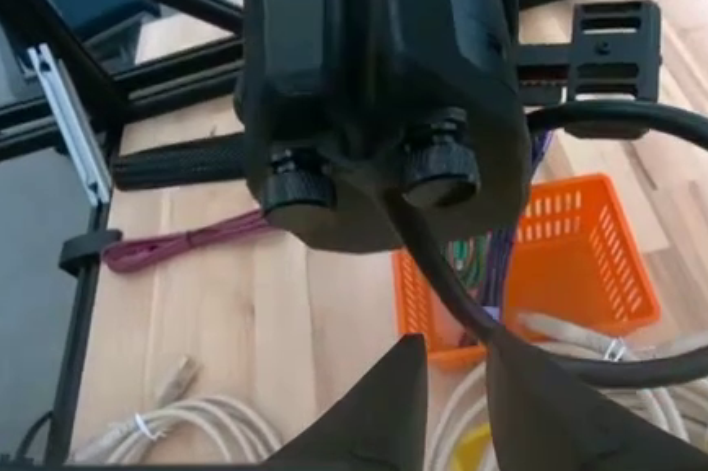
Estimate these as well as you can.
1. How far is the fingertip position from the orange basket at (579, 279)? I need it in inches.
Roughly 11.5 inches.
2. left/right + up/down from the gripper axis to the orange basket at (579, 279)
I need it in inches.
4.4 inches right; 3.4 inches down.
